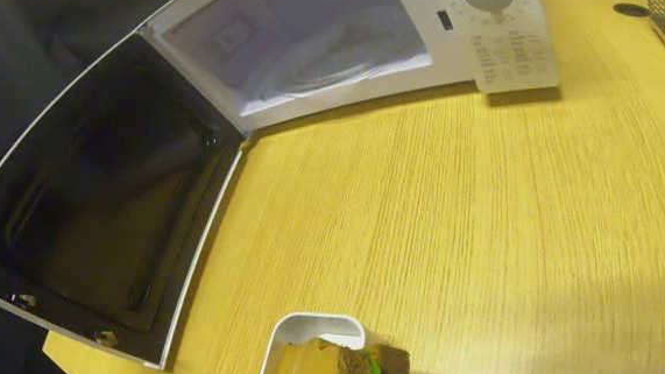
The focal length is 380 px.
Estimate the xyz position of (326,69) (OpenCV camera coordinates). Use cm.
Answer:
(-0.8, -15.7, 42.2)

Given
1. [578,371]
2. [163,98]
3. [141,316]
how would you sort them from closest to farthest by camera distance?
[578,371], [141,316], [163,98]

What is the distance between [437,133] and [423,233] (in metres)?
0.126

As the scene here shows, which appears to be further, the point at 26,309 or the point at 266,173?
the point at 266,173

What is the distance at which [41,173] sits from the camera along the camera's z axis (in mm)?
262

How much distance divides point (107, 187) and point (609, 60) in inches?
21.07

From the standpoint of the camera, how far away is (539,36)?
0.850 feet

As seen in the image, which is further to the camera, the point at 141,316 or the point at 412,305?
the point at 141,316

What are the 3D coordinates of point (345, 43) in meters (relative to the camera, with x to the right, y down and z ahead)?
(0.012, -0.178, 0.385)

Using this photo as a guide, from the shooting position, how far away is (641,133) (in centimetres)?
24.1

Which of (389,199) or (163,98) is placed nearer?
(389,199)

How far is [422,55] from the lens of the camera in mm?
371

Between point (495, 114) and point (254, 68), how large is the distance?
0.277 metres

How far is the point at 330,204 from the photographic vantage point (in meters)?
0.366

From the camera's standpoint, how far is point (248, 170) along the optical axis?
1.626ft

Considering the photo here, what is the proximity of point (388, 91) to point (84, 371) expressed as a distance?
0.600m

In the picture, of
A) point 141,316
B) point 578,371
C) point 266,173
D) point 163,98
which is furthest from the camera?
point 266,173

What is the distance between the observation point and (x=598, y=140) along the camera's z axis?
0.260 meters

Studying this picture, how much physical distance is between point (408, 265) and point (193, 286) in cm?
24.8

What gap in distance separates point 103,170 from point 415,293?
31.1 cm

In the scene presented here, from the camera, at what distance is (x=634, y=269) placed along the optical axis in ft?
0.591

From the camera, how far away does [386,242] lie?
0.980ft

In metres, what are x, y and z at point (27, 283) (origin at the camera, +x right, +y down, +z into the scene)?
(-0.253, 0.074, 0.230)
